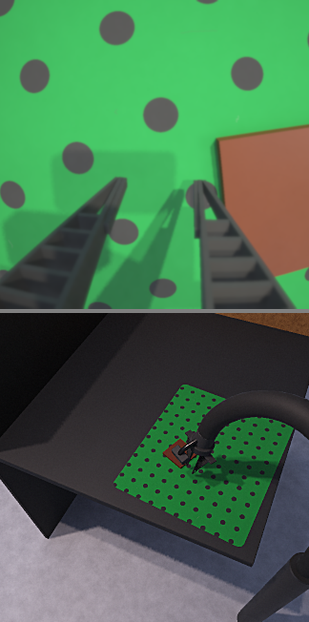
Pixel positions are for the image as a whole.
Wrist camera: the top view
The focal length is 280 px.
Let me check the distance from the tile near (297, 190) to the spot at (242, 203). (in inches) My estimate is 1.2 inches.
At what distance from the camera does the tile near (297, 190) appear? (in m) Roughly 0.129 metres.
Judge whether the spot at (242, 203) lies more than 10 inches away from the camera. no
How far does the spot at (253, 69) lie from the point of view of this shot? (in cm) About 12.1 centimetres from the camera.
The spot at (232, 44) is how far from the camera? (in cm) Close to 11.8 centimetres.
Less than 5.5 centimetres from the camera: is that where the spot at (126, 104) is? no
